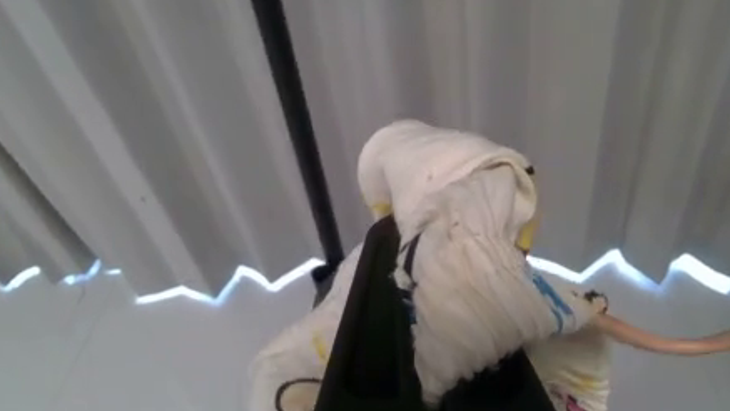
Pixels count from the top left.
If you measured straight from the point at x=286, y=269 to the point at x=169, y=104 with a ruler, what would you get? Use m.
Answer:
Roughly 0.60 m
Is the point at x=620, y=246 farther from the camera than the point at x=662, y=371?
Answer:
Yes
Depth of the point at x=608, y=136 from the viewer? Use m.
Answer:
Roughly 1.15 m
